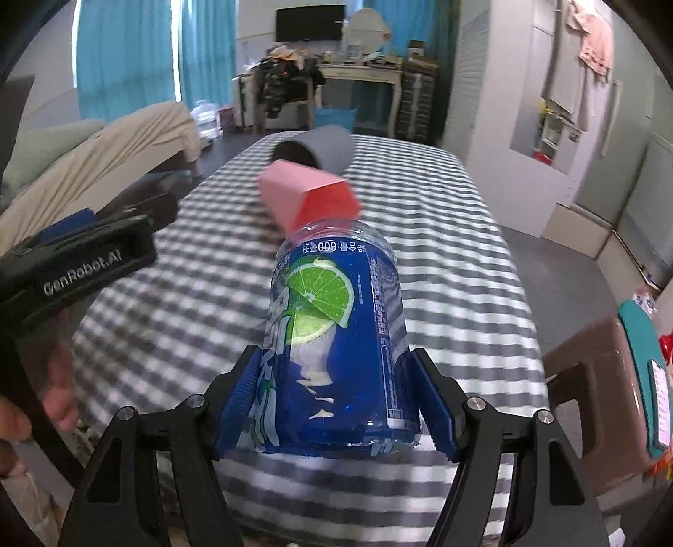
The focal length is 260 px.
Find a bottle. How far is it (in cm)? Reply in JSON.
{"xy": [335, 394], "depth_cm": 7.8}
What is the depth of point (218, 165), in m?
1.66
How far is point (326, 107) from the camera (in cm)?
226.6
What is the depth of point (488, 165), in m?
1.03
